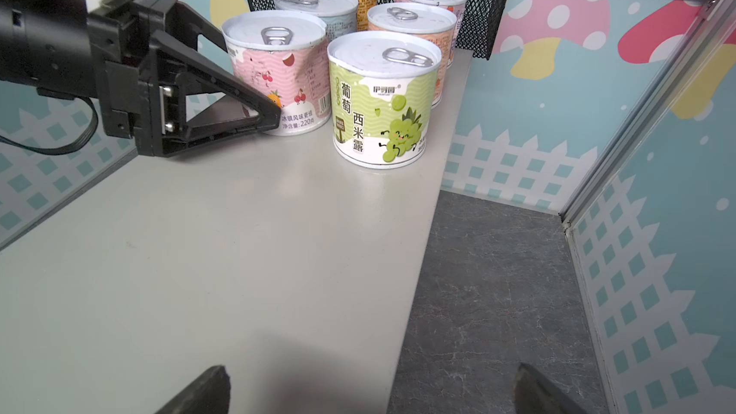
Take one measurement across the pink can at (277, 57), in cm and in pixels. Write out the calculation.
True size ≈ 9.6 cm
Endpoints: (272, 10), (286, 135)
Size in pixels = √((286 - 272)² + (135 - 10)²) = 126 px
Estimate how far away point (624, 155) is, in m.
0.572
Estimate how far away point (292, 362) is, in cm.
12.3
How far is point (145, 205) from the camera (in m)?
0.176
